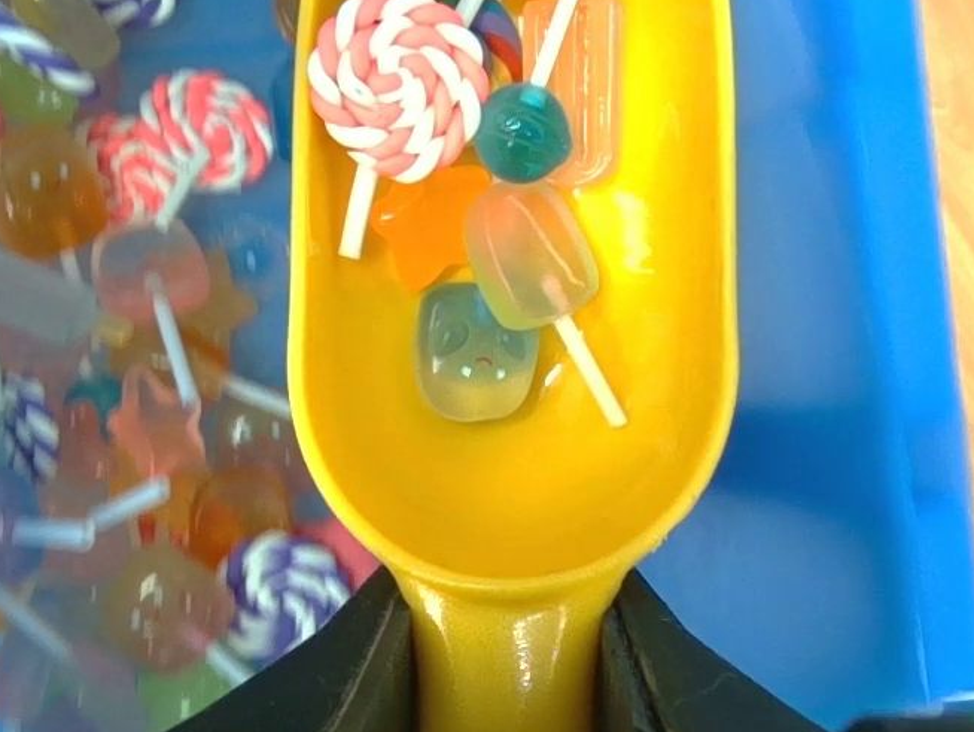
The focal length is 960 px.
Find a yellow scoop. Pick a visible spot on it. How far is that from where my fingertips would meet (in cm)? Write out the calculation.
Where the fingertips would meet: at (498, 577), depth ≈ 14.9 cm
Yellow scoop: at (511, 509), depth ≈ 12.6 cm
Ahead = object depth - fingertip depth = 12.6 - 14.9 = -2.3 cm
Right of the fingertips ≈ 0.2 cm
Down from the fingertips ≈ -1.2 cm
Total distance = √(ahead² + right² + down²) = √((-2.3)² + 0.2² + (-1.2)²) = 2.6 cm
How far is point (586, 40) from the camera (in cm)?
13.8
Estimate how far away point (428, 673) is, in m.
0.112
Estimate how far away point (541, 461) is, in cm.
13.4
